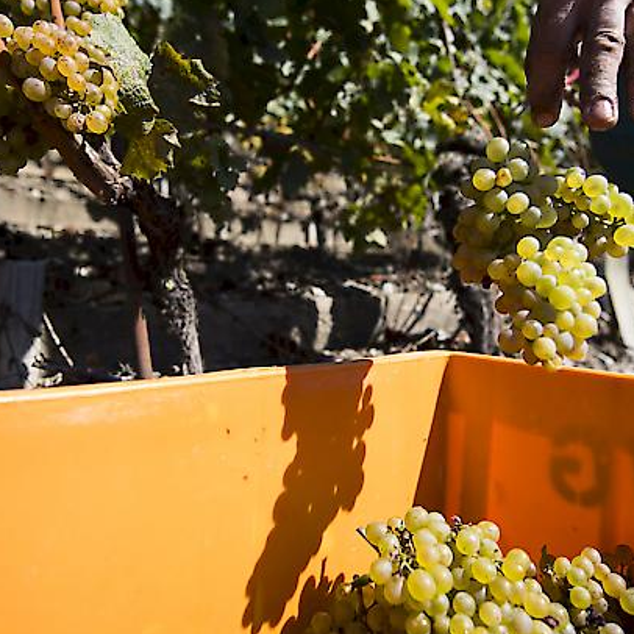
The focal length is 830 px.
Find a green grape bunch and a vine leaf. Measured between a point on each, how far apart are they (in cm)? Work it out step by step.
Green grape bunch: at (542, 247), depth ≈ 61.8 cm
Vine leaf: at (135, 102), depth ≈ 68.4 cm
Offset across the image ≈ 34.1 cm
Depth offset = 68.4 - 61.8 = 6.6 cm
Straight-line distance = sqrt(offset across the image^2 + depth offset^2) = sqrt(34.1^2 + 6.6^2) = 34.7 cm
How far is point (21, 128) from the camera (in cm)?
66.0
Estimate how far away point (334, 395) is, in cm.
64.8
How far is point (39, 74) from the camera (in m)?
0.606
